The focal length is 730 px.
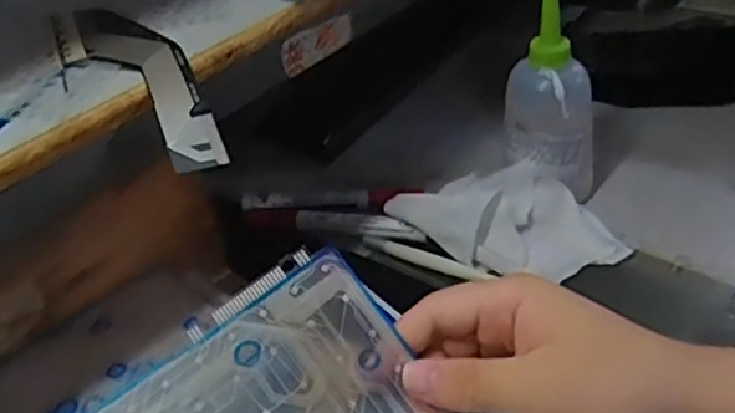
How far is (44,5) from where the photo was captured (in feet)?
1.251

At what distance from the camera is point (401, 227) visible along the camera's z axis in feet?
1.682

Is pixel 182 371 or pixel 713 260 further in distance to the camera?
pixel 713 260

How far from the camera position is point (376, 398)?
31.4 centimetres

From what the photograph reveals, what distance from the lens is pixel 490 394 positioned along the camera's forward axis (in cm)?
30.1

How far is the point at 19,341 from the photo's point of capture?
40.5cm

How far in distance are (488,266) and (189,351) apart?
0.237 meters

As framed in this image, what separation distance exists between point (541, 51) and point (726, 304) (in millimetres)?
200

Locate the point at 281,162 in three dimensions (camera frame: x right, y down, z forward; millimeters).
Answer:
(-78, -40, 663)

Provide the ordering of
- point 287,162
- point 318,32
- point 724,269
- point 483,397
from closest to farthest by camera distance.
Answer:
1. point 483,397
2. point 318,32
3. point 724,269
4. point 287,162

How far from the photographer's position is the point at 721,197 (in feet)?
1.777

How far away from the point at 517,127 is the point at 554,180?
0.147 ft

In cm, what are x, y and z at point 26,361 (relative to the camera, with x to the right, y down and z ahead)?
(-18.9, 8.6, 40.3)

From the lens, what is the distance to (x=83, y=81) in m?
0.310

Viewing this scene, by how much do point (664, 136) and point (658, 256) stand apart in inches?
7.33

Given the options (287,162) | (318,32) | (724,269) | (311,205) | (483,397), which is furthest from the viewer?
(287,162)

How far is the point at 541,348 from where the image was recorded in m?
0.304

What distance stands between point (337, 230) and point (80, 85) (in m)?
0.257

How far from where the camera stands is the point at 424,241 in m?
0.505

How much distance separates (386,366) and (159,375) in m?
0.096

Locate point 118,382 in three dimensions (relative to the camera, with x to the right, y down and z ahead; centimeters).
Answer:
(-12.7, 9.0, 37.1)

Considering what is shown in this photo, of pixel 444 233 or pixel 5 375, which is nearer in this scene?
pixel 5 375
